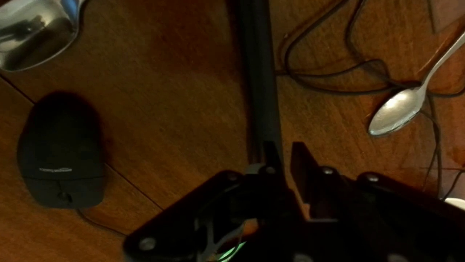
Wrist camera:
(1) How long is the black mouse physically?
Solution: Looks like 0.102 m.
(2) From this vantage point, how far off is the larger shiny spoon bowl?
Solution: It's about 0.174 m away.
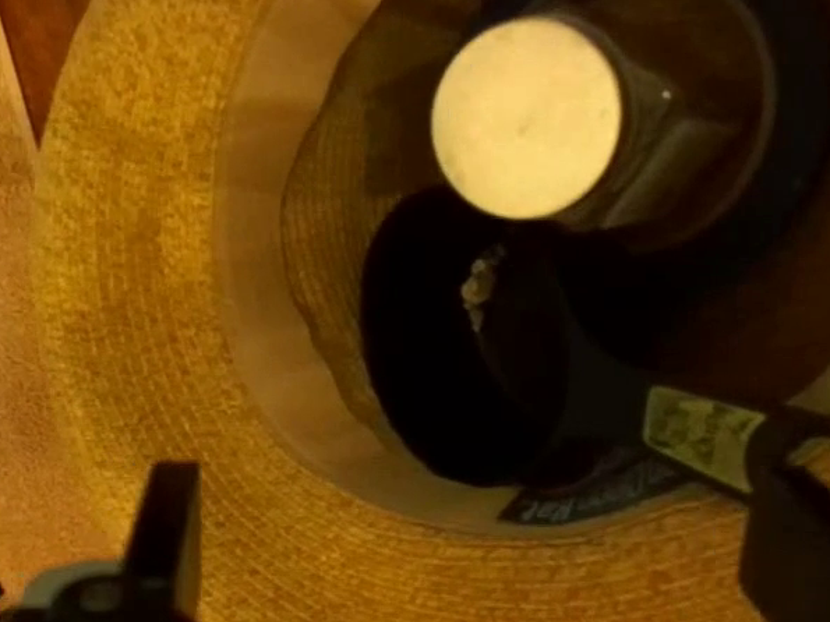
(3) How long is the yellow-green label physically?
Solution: Looks like 0.023 m.
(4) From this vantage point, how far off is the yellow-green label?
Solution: It's about 0.209 m away.
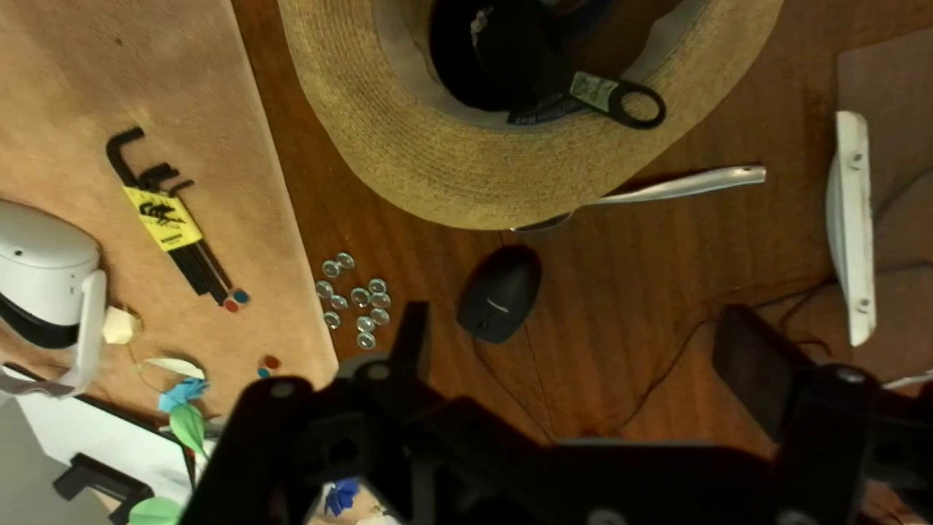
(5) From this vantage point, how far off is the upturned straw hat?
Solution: It's about 0.343 m away.
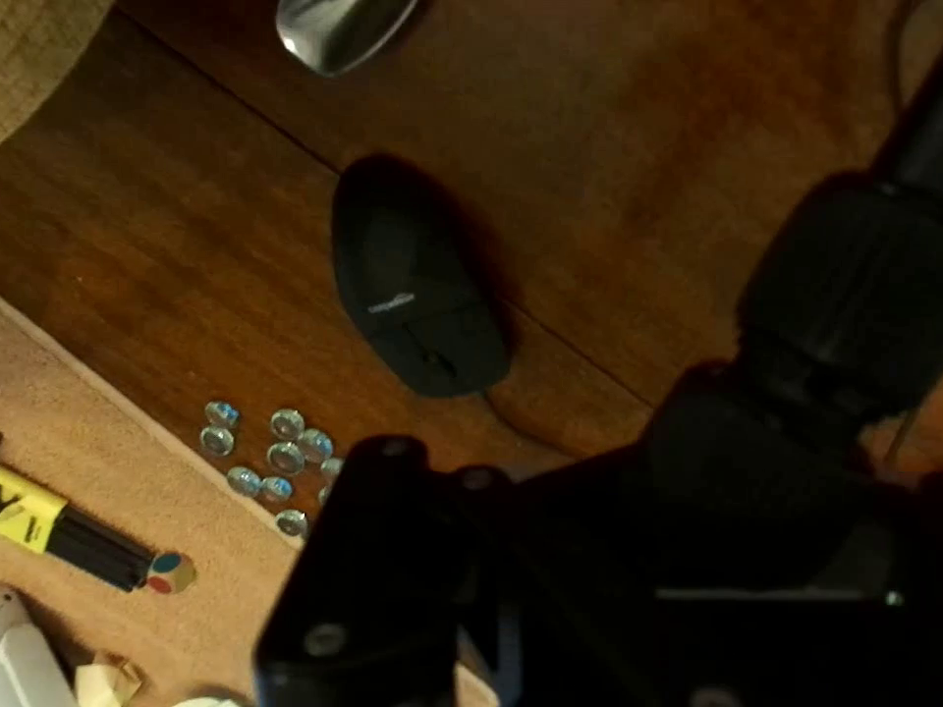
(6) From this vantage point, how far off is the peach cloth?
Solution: It's about 0.422 m away.
